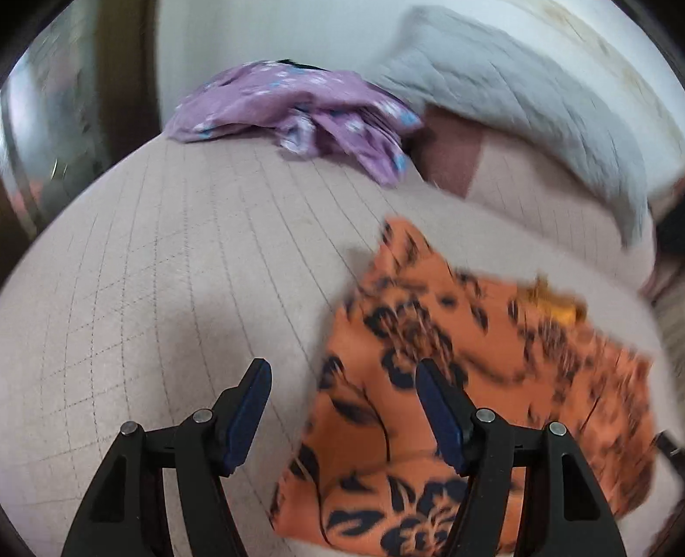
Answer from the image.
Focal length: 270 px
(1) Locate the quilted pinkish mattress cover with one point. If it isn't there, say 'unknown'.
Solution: (x=169, y=256)
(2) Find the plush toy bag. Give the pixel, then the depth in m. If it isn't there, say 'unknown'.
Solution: unknown
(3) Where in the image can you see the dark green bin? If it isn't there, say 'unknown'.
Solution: unknown
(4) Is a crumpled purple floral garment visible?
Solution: yes
